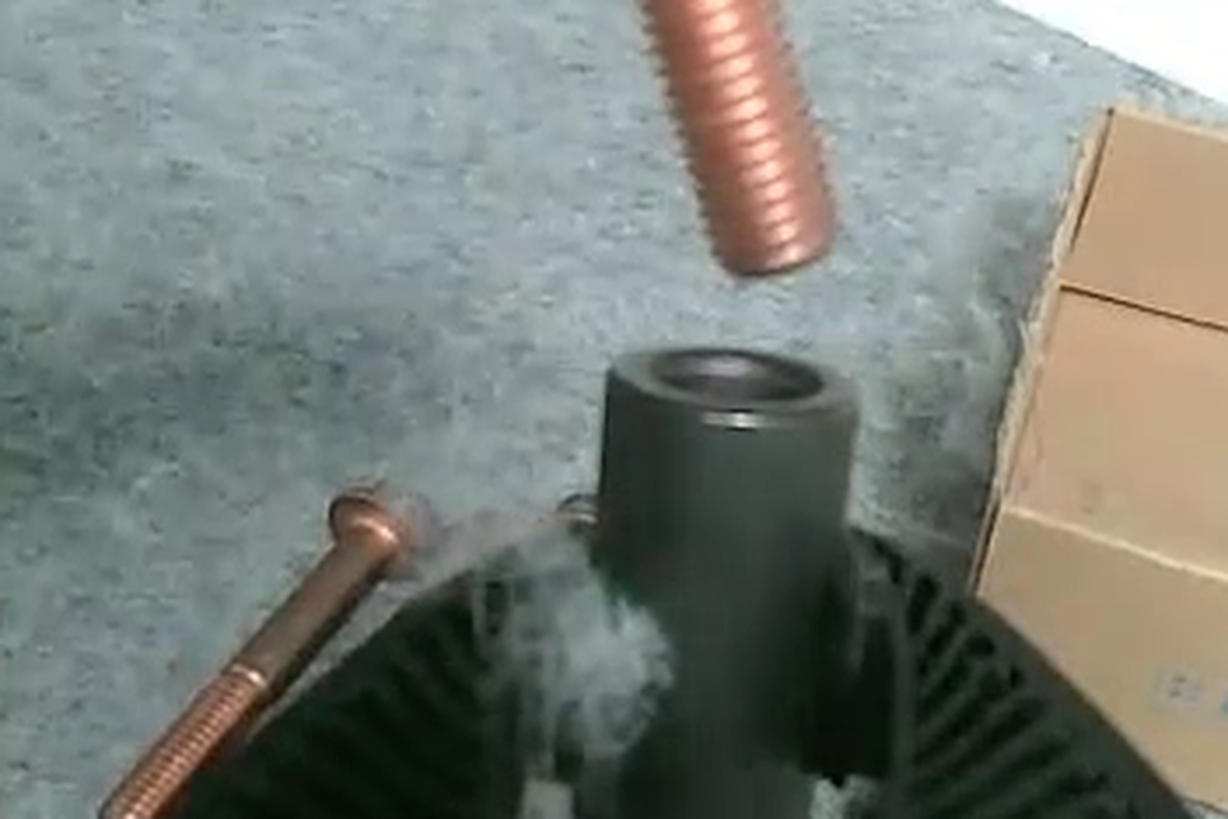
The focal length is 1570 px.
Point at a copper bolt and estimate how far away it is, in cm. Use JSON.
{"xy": [376, 523], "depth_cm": 28.0}
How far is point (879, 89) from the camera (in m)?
0.44
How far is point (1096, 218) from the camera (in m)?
0.39
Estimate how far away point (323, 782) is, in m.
0.09
